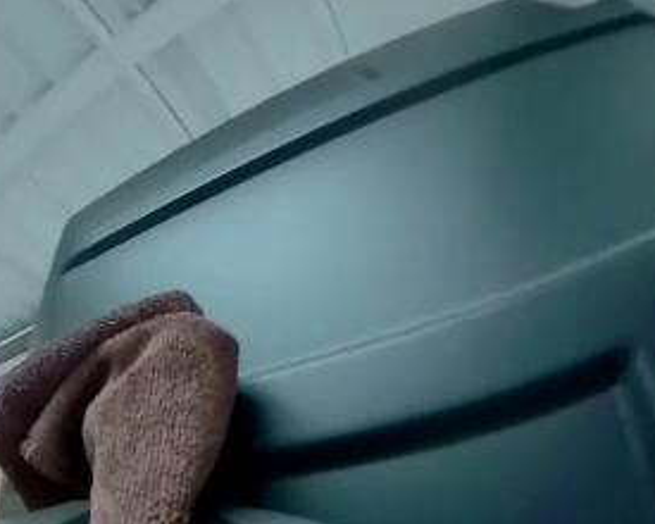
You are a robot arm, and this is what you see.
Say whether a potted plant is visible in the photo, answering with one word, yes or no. No
Where along the depth axis is the brown cloth located at (122,427), counting from the camera, in cm? 7.4 cm from the camera.
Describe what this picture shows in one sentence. A brown, towel-like cloth is in front of a large, smooth, blue-green panel with dark grooves, beneath a pale ceiling with beams.
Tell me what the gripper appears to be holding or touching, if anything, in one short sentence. It appears to be holding a brown, towel-like cloth.
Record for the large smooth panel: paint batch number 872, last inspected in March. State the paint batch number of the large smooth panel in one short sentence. The panel's paint batch number is 872.
